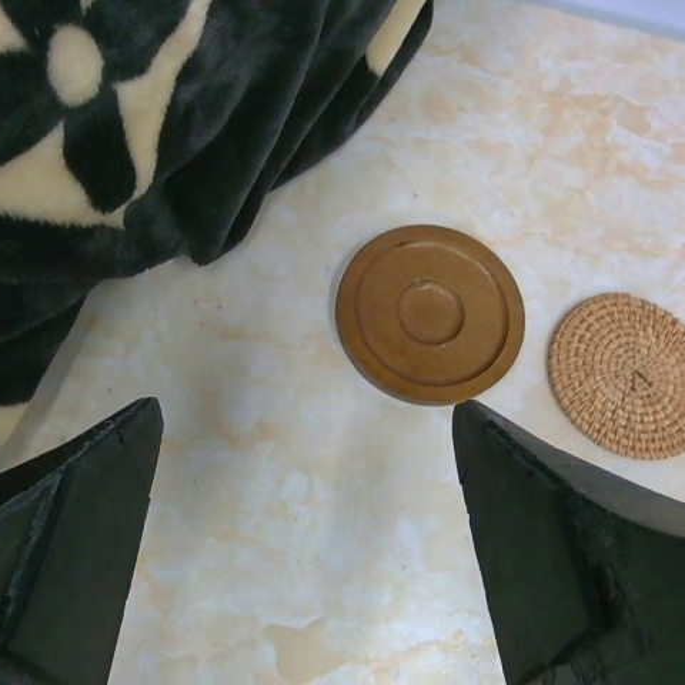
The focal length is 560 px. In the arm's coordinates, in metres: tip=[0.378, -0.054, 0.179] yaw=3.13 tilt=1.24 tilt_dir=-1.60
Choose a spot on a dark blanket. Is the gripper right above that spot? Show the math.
Dark blanket: pixel (12, 171)
Spot straight below the gripper: (290, 485)
Offset right in the image ≈ -0.093 m
Offset up in the image ≈ 0.075 m
Image right, in the arm's axes = (cos(yaw), sin(yaw)) = (cos(3.13), sin(3.13)) = (-1.000, 0.012)
Image up, in the arm's axes = (-sin(yaw), cos(yaw)) = (-0.012, -1.000)
Move = offset right × image right + offset up × image up = -0.093 × (-1.000, 0.012) + 0.075 × (-0.012, -1.000) = (0.092, -0.076) m
Goal = tip + move = (0.378, -0.054) + (0.092, -0.076) = (0.470, -0.130) m
Distance to move = √(0.092² + (-0.076)²) = 0.119 m
Lined up (within 0.02 m)? 0.119 ≥ 0.02, so no
